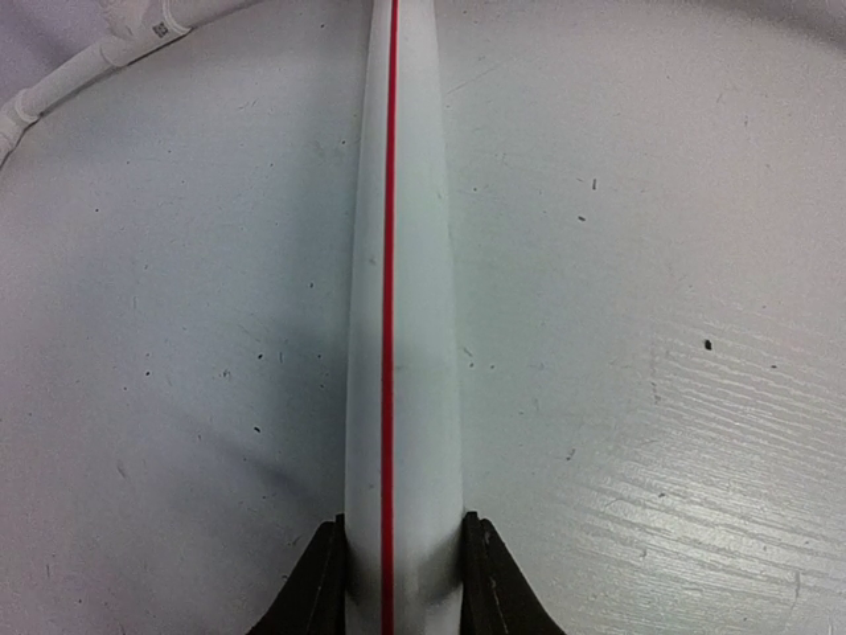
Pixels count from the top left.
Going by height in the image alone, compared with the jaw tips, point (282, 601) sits lower.
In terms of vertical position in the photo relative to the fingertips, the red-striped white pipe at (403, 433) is further up.
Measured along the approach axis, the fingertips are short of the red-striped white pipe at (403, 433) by 0.017m.
